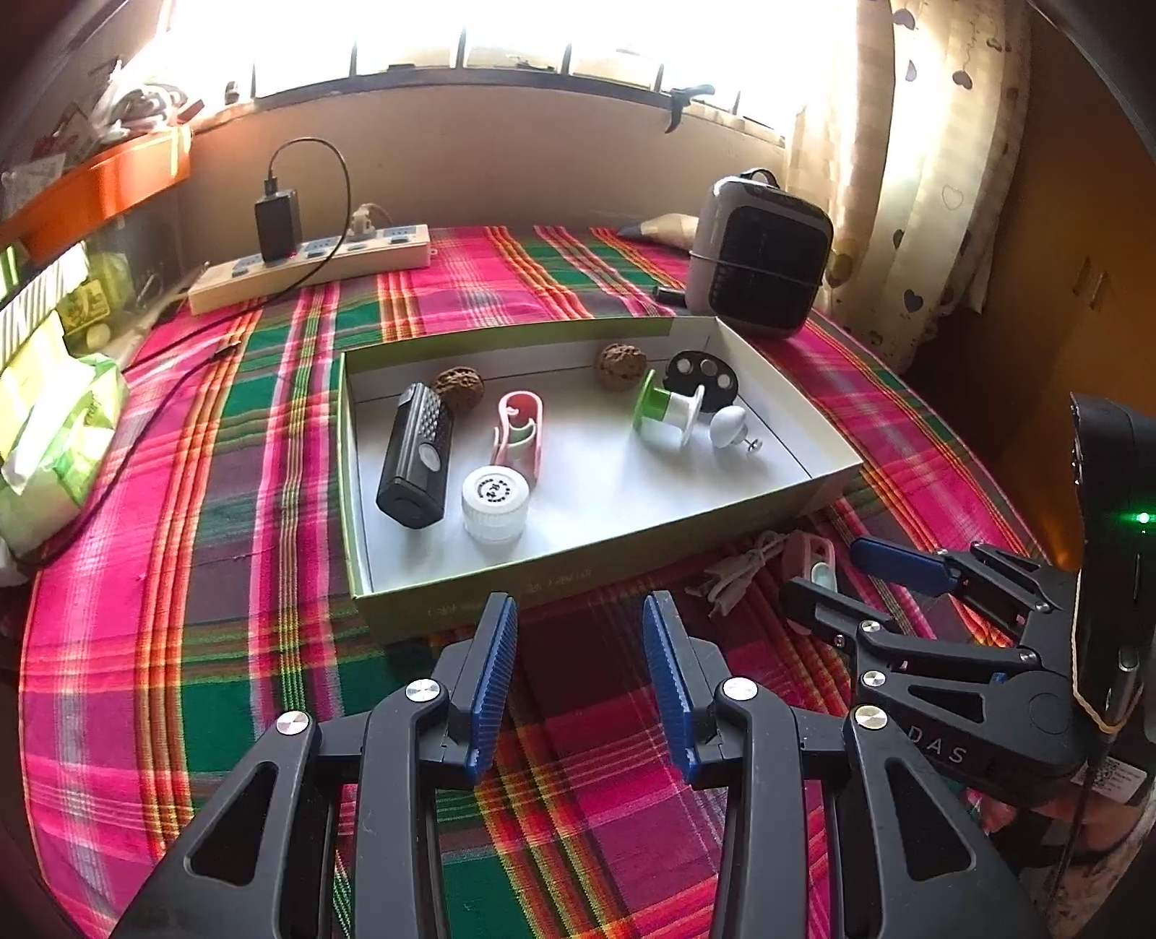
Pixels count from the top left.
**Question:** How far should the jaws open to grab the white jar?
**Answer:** 26 millimeters

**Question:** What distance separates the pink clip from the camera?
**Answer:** 206 millimeters

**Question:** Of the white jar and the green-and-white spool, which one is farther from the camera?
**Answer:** the green-and-white spool

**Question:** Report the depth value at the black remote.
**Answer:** 167 millimeters

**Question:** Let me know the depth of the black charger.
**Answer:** 285 millimeters

